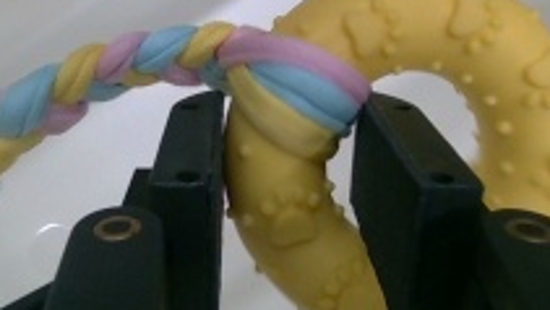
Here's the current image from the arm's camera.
Between point (58, 183) and point (290, 225), the greater distance from the camera belongs to point (58, 183).
Along the camera's viewing axis, point (467, 126) is 24 cm out.
Between point (105, 58) and point (290, 225), the distance is 4 cm.
The camera is separated from point (105, 58) by 8 cm.
The z-distance from the camera to point (256, 53) is 8 cm.
The distance from point (58, 183) to point (256, 53) is 16 cm.
